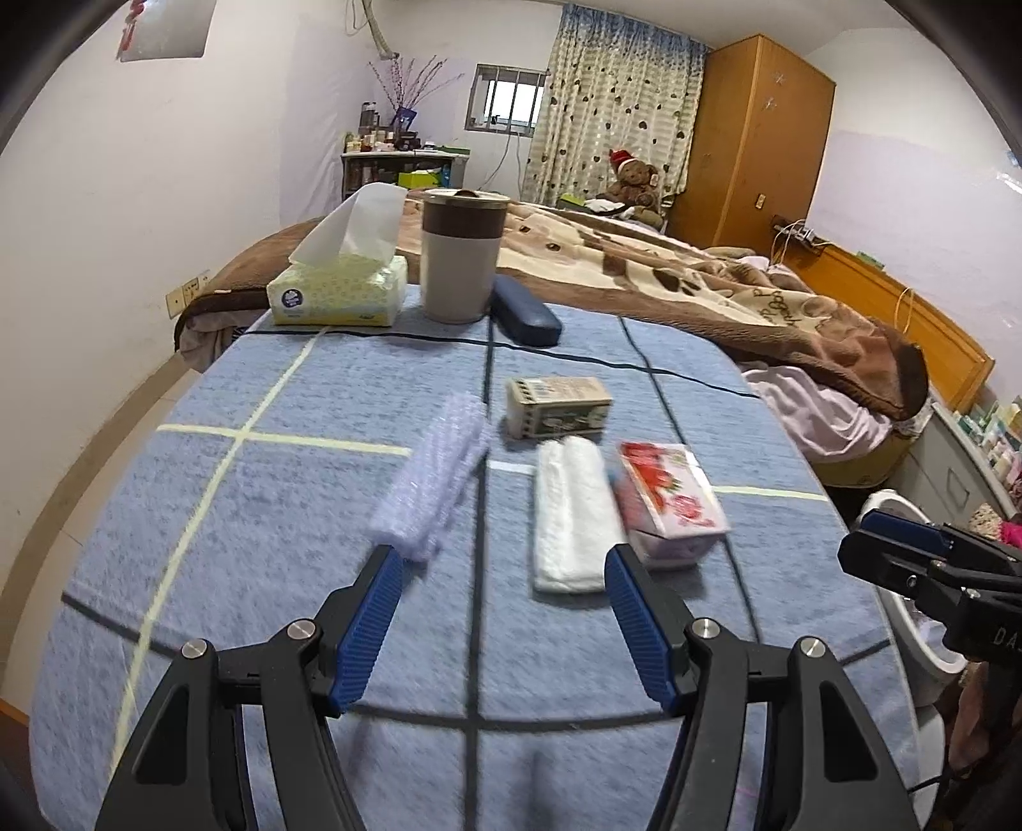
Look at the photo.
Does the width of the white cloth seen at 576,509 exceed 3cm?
Yes.
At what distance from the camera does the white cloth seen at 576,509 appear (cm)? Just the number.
21.0
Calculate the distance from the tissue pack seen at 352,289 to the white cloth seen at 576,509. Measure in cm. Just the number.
28.6
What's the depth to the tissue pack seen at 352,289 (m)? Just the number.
0.332
